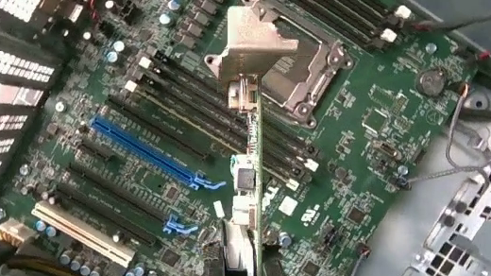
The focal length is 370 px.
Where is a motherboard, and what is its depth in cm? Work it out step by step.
Position in the image: (124, 181)
Edges: (76, 45), (388, 206)
Span in pixels = sqrt((388 - 76)^2 + (206 - 45)^2) = 351 px
True span ≈ 28.4 cm
Depth = focal length * true span / span in pixels = 370 * 28.4 / 351 = 29.9 cm
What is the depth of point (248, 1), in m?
0.291
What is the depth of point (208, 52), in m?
0.292
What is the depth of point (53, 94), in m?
0.292
